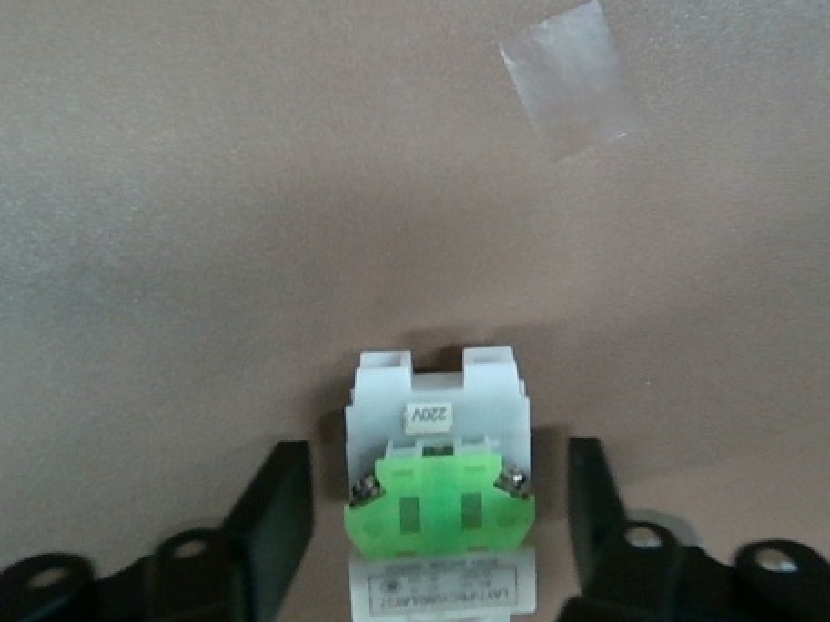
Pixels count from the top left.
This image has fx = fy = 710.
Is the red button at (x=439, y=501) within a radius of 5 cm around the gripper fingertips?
Yep
